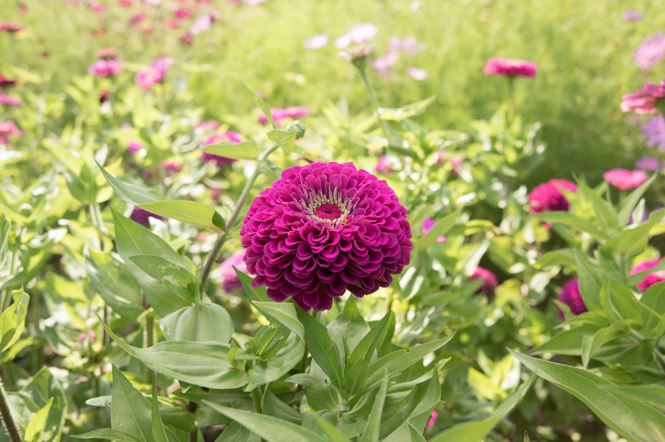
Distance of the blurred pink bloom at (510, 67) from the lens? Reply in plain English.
It's about 974 mm away.
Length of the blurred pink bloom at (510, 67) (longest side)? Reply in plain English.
I'd put the blurred pink bloom at (510, 67) at 65 mm.
